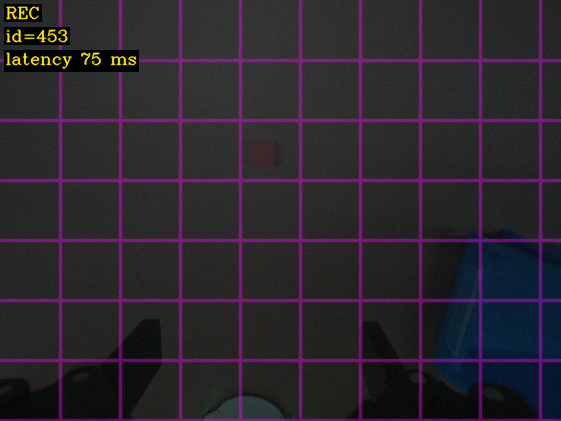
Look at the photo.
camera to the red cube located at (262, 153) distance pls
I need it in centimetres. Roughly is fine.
51
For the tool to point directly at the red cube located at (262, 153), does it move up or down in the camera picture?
up
